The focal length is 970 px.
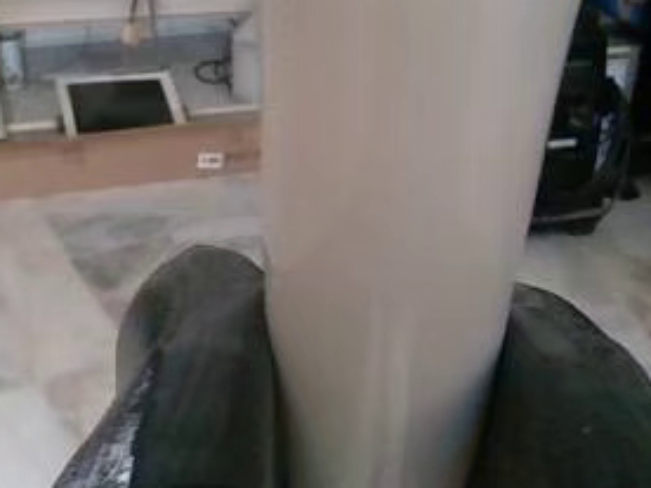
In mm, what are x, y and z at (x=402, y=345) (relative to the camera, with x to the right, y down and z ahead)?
(6, 8, 76)

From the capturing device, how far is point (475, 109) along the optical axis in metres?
0.07

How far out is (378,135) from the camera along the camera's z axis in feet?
0.22

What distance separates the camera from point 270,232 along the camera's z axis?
80 mm

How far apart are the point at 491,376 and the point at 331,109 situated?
0.099ft

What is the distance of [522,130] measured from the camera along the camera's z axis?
76 millimetres

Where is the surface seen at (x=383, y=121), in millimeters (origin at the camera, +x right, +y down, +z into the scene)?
(4, -8, 66)

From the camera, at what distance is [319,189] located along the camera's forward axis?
0.235 feet

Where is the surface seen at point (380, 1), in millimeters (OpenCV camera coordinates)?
(3, -15, 62)

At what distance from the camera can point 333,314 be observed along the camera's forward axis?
7.5cm

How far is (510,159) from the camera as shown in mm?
76

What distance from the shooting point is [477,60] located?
0.06m

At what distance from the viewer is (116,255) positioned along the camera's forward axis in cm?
155.2
